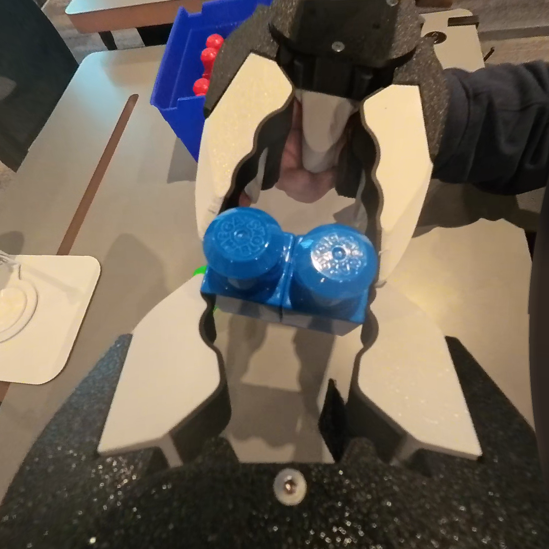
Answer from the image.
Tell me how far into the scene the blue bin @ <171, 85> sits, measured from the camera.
roughly 39.5 cm
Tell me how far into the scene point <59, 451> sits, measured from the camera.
roughly 5.8 cm
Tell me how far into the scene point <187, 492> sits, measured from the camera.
roughly 4.7 cm
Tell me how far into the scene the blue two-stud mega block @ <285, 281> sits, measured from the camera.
roughly 10.5 cm
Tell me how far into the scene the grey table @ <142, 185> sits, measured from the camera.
roughly 44.7 cm
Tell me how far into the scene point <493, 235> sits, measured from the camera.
roughly 30.7 cm
